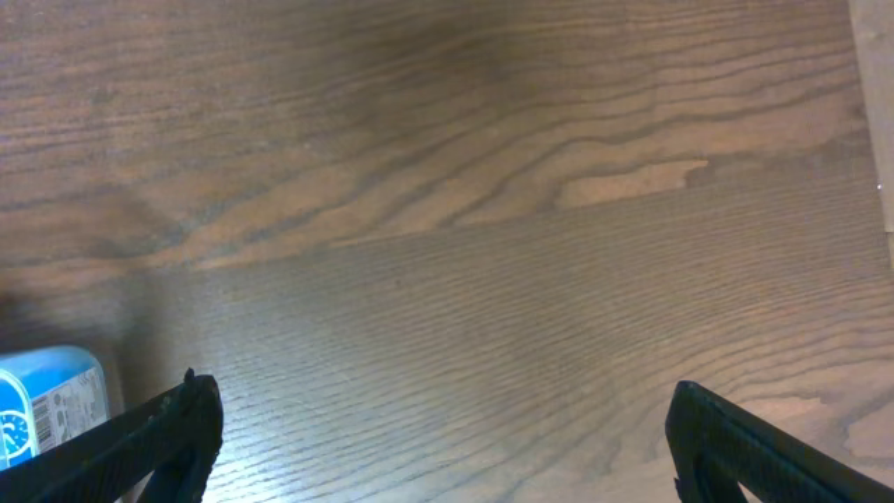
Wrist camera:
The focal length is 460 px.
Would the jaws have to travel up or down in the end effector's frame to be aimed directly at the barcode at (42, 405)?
down
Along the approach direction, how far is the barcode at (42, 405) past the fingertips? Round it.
about 3 in
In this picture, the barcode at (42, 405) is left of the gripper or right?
left
